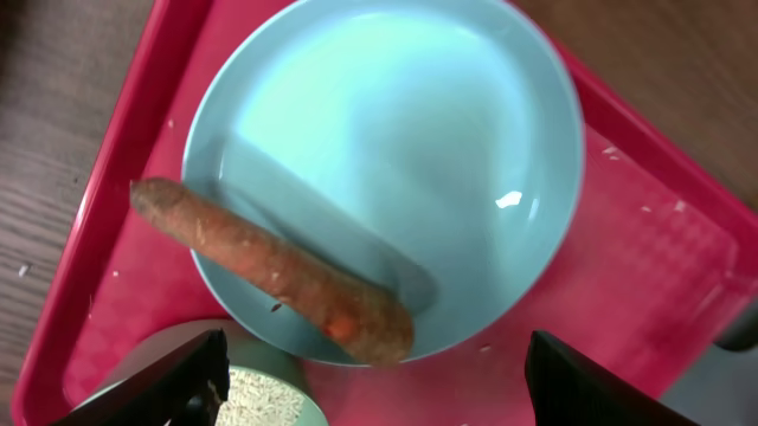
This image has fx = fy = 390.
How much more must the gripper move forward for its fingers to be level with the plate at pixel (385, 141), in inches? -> approx. 4.2 in
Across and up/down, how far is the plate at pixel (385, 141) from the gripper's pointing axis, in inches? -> 0.1 in to the right, 0.9 in up
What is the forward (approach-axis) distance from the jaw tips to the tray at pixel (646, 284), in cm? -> approx. 14.9 cm
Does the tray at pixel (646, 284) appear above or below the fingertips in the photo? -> above
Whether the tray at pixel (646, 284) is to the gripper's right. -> yes
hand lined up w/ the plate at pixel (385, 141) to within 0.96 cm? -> no
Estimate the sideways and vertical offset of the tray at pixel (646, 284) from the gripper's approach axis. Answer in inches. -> 7.4 in to the right, 3.6 in down
